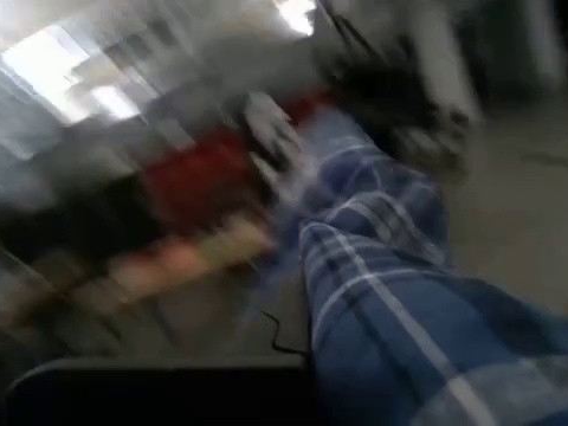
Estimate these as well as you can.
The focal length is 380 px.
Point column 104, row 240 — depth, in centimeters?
roughly 359.8 centimeters
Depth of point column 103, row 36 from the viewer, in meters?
roughly 3.604 meters
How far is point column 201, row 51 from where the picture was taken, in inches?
roughly 144.2 inches
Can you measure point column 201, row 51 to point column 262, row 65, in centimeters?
roughly 59.4 centimeters
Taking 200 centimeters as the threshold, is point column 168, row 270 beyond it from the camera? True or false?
true
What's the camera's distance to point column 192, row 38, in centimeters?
roughly 363.0 centimeters
